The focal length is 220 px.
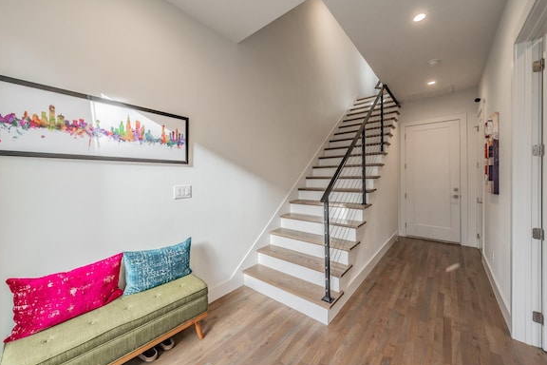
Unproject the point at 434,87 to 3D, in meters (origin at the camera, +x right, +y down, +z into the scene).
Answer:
(2.76, -1.63, 3.88)

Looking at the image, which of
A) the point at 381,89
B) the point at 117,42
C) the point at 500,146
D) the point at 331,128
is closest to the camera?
the point at 117,42

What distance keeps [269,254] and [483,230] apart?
10.3ft

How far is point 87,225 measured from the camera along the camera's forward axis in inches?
59.7

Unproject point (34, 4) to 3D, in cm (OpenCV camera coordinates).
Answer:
(-146, -109, 129)

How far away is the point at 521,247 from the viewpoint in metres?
1.76

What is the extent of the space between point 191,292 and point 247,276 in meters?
0.98

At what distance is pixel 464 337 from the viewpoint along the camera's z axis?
1841 mm

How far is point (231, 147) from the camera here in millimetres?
2480

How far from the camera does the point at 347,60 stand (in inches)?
206

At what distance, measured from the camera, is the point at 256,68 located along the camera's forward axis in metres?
2.80

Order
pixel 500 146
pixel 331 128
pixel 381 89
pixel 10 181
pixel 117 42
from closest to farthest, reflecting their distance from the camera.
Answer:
pixel 10 181 < pixel 117 42 < pixel 500 146 < pixel 381 89 < pixel 331 128

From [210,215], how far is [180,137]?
0.84m

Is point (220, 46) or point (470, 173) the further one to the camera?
point (470, 173)

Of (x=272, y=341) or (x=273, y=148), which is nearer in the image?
(x=272, y=341)

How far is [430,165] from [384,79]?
6.42 ft

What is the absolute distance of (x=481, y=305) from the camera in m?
2.26

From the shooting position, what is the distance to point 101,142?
156 cm

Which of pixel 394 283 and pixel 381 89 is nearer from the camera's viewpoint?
pixel 394 283

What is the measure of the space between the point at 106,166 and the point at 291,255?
6.64 ft

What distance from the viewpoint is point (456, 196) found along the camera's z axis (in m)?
4.10

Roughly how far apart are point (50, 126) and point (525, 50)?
3365mm

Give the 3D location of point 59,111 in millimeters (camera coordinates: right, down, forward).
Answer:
(-1373, -454, 1375)
